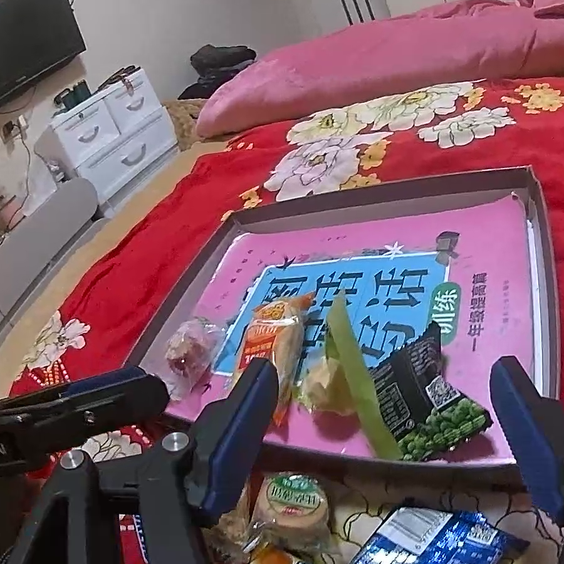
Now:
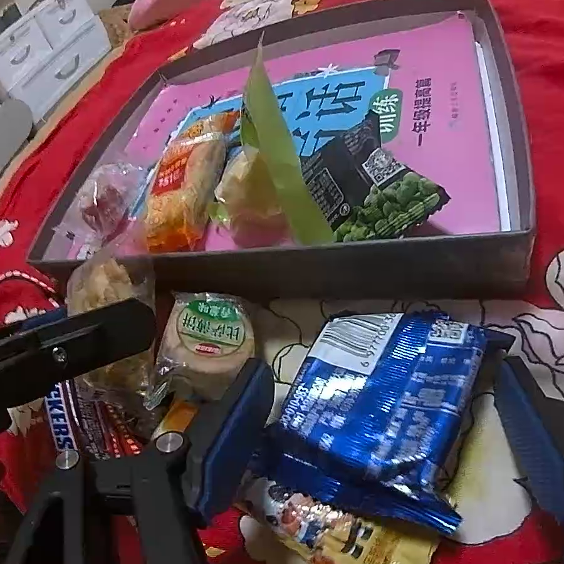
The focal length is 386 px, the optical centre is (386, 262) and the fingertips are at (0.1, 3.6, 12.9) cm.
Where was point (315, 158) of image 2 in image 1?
[386, 368]
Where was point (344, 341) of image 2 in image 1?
[405, 527]
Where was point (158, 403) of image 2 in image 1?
[252, 548]
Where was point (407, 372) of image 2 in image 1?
[446, 558]
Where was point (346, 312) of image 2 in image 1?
[408, 501]
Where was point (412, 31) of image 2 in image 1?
[470, 209]
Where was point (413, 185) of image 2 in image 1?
[465, 410]
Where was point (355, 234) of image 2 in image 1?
[417, 442]
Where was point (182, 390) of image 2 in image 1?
[271, 539]
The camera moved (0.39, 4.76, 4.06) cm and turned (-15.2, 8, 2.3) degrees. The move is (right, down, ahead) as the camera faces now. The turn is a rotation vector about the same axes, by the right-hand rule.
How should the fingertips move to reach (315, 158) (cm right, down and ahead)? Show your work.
Same point in image 1: (386, 368)
Lens distortion: too large to triangulate
Depth by eye: about 16.0 cm
Right of the camera: about -3.1 cm
Down from the camera: about -4.5 cm
Offset = (right, down, depth) - fingertips = (-3.1, -4.5, 16.0) - (0.1, 3.6, 12.9) = (-3.2, -8.1, 3.1) cm
If I closed now, would that point be between the fingertips? no
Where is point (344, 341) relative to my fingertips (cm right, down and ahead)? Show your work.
Same point in image 1: (405, 527)
Lens distortion: too large to triangulate
Depth by eye: about 11.2 cm
Right of the camera = (x - centre x) * depth / focal length = (344 - 386) * 11.2 / 386 = -1.2 cm
Down from the camera = (y - centre y) * depth / focal length = (341 - 262) * 11.2 / 386 = 2.3 cm
Offset = (right, down, depth) - fingertips = (-1.2, 2.3, 11.2) - (0.1, 3.6, 12.9) = (-1.3, -1.3, -1.7) cm
If I closed now, would that point be between the fingertips? maybe
